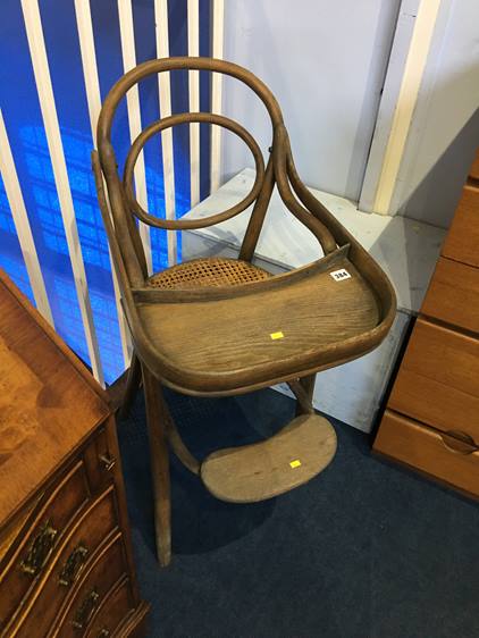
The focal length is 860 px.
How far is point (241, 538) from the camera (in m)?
1.945
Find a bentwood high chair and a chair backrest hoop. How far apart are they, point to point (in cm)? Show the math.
Bentwood high chair: pixel (236, 309), depth ≈ 152.5 cm
Chair backrest hoop: pixel (167, 67), depth ≈ 166.5 cm
Gap across the image ≈ 48.7 cm
Depth gap = 166.5 - 152.5 = 14.0 cm
Distance = √(gap across the image² + depth gap²) = √(48.7² + 14.0²) = 50.7 cm
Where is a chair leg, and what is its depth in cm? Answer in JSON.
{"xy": [159, 466], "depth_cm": 173.5}
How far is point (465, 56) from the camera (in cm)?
186.3
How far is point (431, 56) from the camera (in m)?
1.884
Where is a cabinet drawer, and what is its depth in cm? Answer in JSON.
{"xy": [70, 563], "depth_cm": 137.6}
